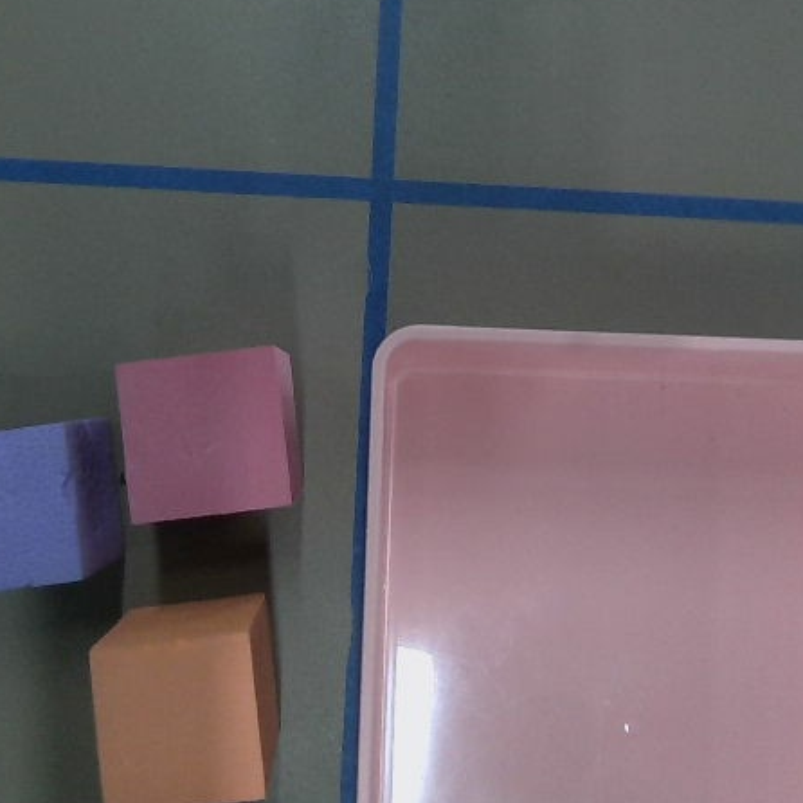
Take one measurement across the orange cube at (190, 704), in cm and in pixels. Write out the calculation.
True span ≈ 7.0 cm
Endpoints: (96, 713), (275, 696)
Span in the image = √((275 − 96)² + (713 − 696)²) = 180 px
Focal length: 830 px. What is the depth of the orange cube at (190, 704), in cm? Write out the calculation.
Depth = focal length × true span / span in the image = 830 × 7.0 / 180 = 32.3 cm
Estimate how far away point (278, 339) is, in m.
0.381
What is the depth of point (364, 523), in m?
0.376
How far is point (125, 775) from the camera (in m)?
0.306
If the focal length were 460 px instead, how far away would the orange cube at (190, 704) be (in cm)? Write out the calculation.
Depth = focal length × true span / span in the image = 460 × 7.0 / 180 = 17.9 cm
